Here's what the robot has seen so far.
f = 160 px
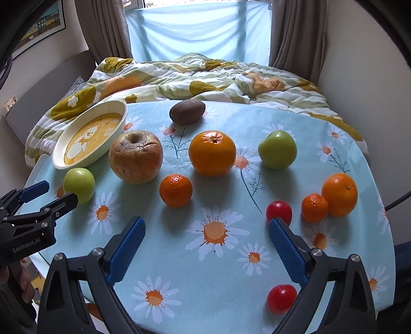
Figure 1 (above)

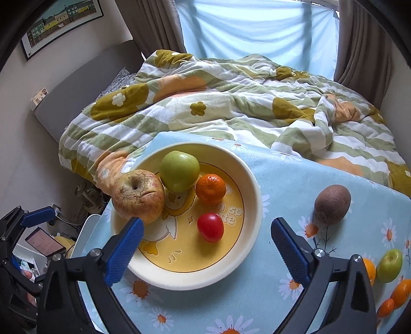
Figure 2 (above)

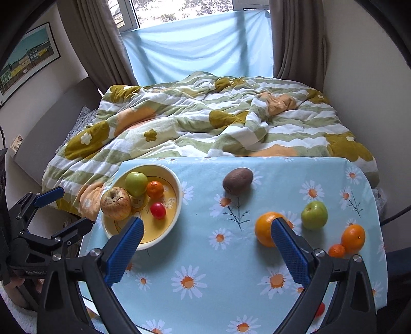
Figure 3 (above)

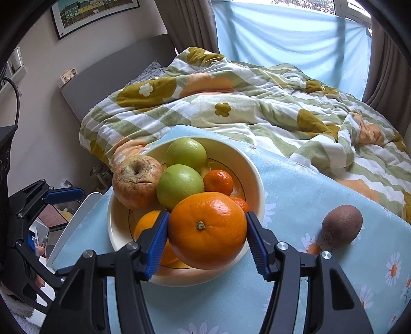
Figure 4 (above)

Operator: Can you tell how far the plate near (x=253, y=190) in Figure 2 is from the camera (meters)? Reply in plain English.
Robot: 0.178 metres or so.
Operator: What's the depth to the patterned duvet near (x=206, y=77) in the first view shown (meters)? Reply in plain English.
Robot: It's roughly 0.831 metres from the lens.
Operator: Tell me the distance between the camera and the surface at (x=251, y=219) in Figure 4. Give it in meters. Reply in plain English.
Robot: Around 0.103 metres.
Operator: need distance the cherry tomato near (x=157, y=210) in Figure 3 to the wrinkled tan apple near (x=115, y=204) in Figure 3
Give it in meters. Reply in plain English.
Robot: Roughly 0.088 metres.
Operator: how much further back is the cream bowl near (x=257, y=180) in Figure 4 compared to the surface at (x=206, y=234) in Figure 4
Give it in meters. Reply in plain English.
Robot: by 0.079 metres
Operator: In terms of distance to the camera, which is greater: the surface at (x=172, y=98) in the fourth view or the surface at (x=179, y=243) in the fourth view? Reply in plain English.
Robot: That would be the surface at (x=172, y=98) in the fourth view.
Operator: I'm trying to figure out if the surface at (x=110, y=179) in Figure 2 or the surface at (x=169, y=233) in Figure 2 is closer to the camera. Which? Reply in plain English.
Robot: The surface at (x=169, y=233) in Figure 2, by the look of it.
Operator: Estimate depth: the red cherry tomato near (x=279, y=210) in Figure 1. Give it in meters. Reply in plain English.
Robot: The red cherry tomato near (x=279, y=210) in Figure 1 sits about 0.153 metres away.
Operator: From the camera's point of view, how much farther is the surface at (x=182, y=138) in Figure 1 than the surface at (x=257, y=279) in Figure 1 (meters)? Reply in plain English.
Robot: Roughly 0.118 metres farther from the camera.
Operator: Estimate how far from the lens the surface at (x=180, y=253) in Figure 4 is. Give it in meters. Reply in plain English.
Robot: Roughly 0.096 metres.
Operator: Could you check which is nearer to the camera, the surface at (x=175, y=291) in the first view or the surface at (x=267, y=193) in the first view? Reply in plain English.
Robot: It's the surface at (x=175, y=291) in the first view.
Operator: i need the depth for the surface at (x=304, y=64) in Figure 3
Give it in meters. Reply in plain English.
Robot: I'd estimate 0.877 metres.
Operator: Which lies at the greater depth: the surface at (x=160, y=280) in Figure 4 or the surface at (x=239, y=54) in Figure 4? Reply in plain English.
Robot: The surface at (x=239, y=54) in Figure 4.
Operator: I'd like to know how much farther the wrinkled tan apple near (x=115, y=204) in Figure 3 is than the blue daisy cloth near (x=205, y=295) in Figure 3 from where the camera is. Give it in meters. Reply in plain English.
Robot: 0.059 metres behind.
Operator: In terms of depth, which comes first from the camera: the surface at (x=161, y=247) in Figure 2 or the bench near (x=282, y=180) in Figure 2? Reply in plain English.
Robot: I'd say the surface at (x=161, y=247) in Figure 2.
